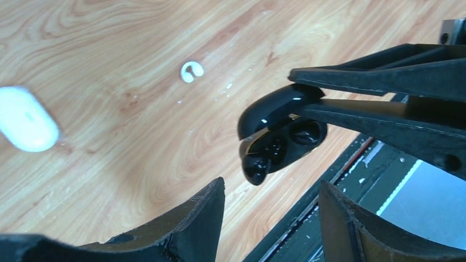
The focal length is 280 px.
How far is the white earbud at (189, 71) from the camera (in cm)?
34.1
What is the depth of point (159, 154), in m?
0.355
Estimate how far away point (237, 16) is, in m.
0.376
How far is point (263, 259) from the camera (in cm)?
45.5
